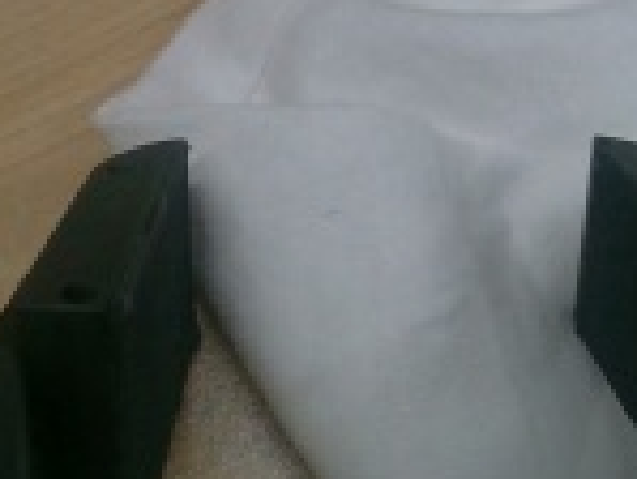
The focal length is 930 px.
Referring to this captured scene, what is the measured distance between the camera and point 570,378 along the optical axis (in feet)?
0.303

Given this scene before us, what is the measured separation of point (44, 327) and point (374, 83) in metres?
0.065

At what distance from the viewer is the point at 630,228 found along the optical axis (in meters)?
0.085

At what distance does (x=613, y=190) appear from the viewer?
8.8 centimetres

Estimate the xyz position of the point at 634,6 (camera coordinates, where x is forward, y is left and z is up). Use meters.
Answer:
(0.129, -0.044, 0.033)

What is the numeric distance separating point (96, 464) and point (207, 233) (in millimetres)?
32

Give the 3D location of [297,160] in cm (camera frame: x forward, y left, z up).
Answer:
(9.6, 0.2, 0.8)

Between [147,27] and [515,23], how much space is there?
5.1 centimetres

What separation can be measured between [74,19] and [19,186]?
0.085 ft

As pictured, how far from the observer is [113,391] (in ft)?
0.225

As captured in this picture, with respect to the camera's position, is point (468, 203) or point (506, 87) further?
point (506, 87)

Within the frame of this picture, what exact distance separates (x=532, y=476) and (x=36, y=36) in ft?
0.277

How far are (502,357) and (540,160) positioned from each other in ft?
0.085

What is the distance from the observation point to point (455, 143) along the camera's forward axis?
0.340 ft

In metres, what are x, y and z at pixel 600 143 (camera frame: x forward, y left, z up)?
(0.093, -0.028, 0.010)

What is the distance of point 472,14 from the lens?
0.416 feet

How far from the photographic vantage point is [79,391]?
6.9cm

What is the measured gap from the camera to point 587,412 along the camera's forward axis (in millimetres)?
91

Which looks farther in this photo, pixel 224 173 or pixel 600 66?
pixel 600 66

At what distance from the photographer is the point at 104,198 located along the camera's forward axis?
0.084m
